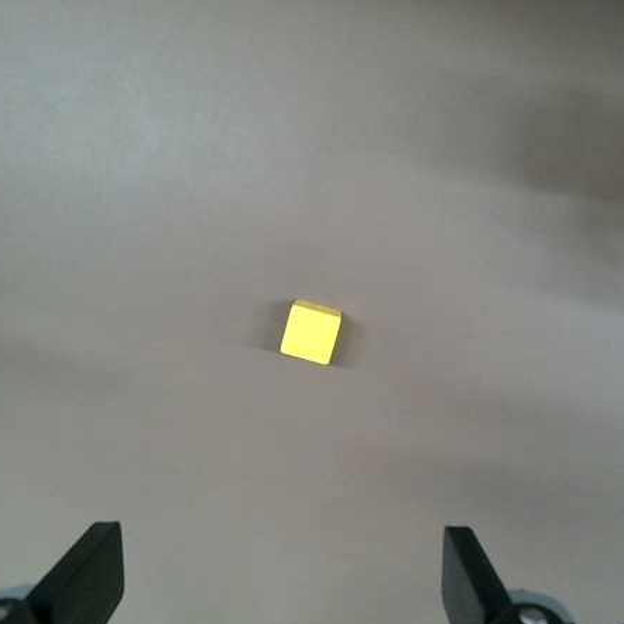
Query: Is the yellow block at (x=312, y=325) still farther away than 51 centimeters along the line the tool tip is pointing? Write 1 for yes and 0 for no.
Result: 0
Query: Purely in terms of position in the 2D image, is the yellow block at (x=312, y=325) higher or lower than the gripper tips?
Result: higher
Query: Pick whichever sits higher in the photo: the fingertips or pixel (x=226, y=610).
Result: the fingertips
